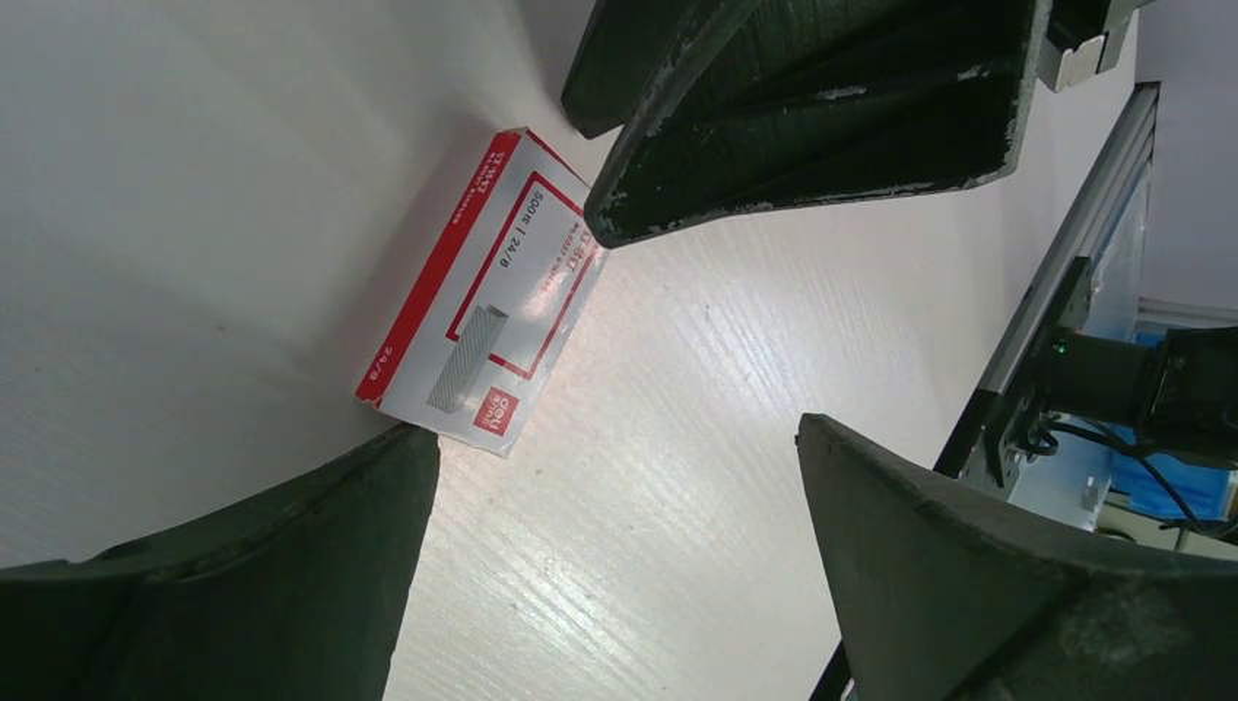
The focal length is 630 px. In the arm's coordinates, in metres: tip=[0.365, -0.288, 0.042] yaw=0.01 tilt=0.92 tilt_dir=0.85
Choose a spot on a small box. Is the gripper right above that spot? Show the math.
Small box: at (457, 373)
Going straight down, the gripper lands at: (536, 396)
Gap right in the image ≈ -0.030 m
Gap up in the image ≈ 0.015 m
Image right, in the arm's axes = (cos(yaw), sin(yaw)) = (cos(0.01), sin(0.01)) = (1.000, 0.010)
Image up, in the arm's axes = (-sin(yaw), cos(yaw)) = (-0.010, 1.000)
Move = gap right · image right + gap up · image up = -0.030 · (1.000, 0.010) + 0.015 · (-0.010, 1.000) = (-0.030, 0.015) m
New position = tip + move = (0.365, -0.288) + (-0.030, 0.015) = (0.335, -0.273) m
Length of the move = √((-0.030)² + 0.015²) = 0.034 m
Lined up (within 0.02 m)? 0.034 ≥ 0.02, so no
